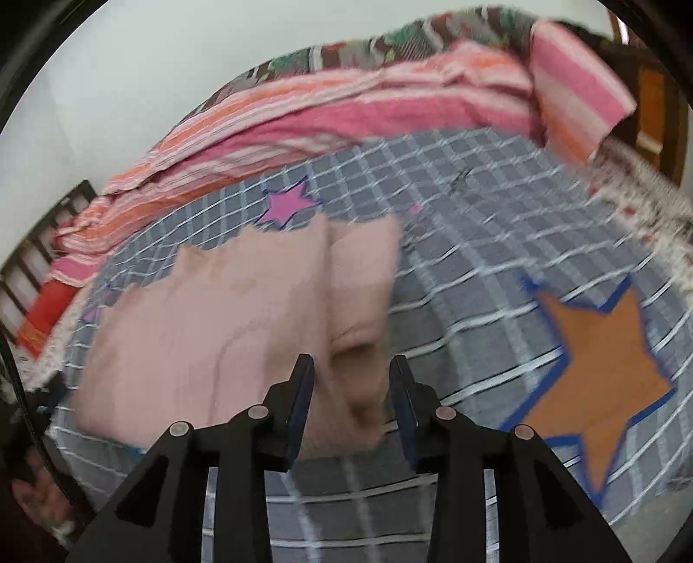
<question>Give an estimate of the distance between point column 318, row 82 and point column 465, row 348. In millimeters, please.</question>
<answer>524mm.</answer>
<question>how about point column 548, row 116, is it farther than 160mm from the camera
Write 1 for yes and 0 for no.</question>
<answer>1</answer>
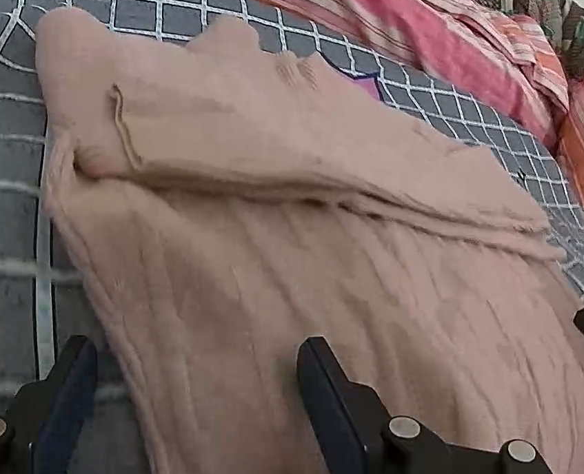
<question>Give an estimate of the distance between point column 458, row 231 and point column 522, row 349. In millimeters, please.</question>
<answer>81mm.</answer>
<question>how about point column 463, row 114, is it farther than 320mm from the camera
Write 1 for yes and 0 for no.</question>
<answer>1</answer>
